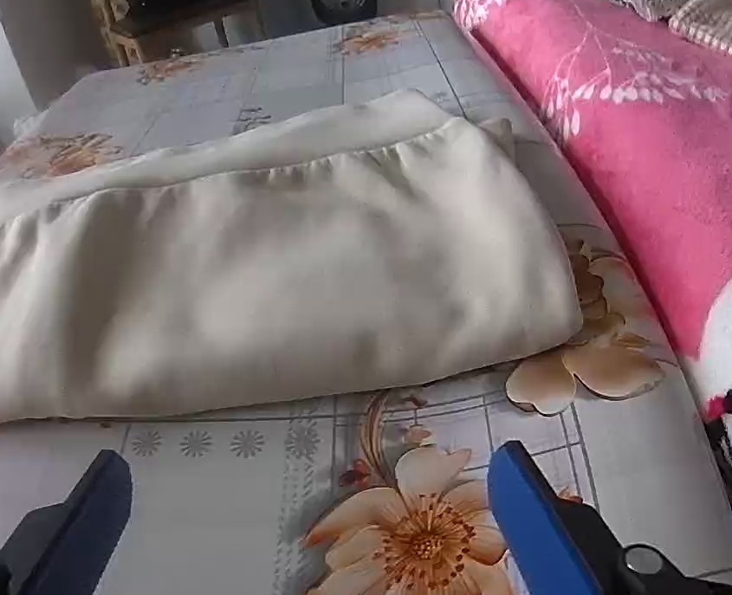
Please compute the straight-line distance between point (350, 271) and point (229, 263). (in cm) 6.7
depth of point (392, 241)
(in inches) 10.5
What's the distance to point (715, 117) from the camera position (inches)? 13.4
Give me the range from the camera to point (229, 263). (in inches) 10.6
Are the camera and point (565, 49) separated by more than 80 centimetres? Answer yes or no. no
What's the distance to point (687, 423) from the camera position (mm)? 185
